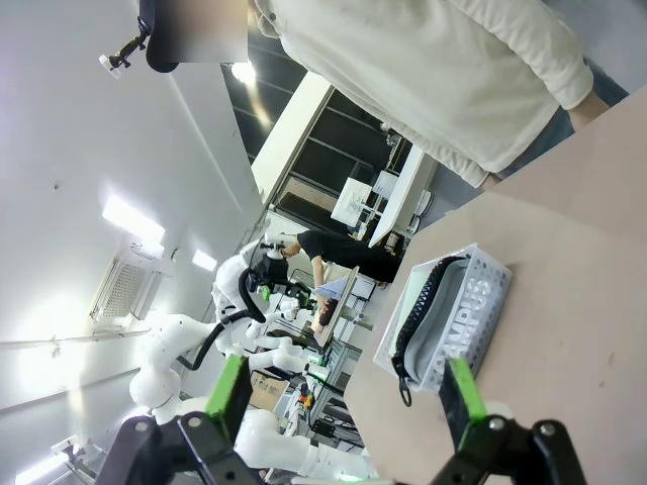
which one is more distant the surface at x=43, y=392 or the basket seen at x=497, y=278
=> Of the surface at x=43, y=392 and the basket seen at x=497, y=278, the more remote from the camera is the surface at x=43, y=392.
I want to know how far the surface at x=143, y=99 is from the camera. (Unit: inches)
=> The surface at x=143, y=99 is at a depth of 103.6 in.
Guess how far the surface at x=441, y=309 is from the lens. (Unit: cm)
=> The z-distance from the camera to the surface at x=441, y=309 is 49.7 cm.
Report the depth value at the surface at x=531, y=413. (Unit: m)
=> The camera is separated from the surface at x=531, y=413 by 0.322 m.
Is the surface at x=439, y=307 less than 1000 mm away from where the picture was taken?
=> Yep
